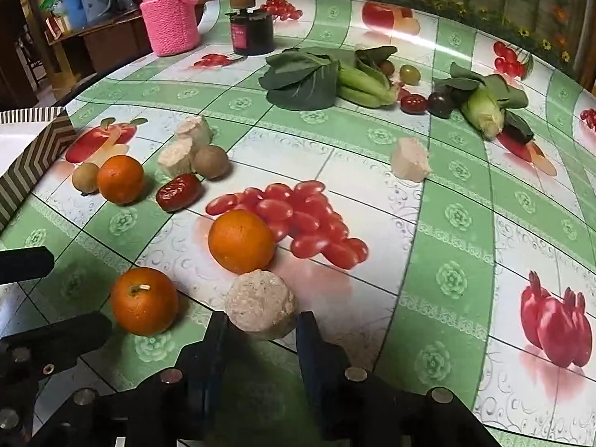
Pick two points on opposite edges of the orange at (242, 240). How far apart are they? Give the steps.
Real size ~ 2.8 cm
Endpoints: (215, 259), (266, 225)
Size in pixels = sqrt((266 - 215)**2 + (259 - 225)**2) = 61 px
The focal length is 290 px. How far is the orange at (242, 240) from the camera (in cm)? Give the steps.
Distance from the camera = focal length * real size / size in pixels = 290 * 2.8 / 61 = 13.3 cm
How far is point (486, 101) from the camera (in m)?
0.191
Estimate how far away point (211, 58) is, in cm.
33.2
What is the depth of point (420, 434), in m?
0.059
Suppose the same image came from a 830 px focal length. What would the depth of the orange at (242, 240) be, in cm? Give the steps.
Distance from the camera = focal length * real size / size in pixels = 830 * 2.8 / 61 = 38.1 cm
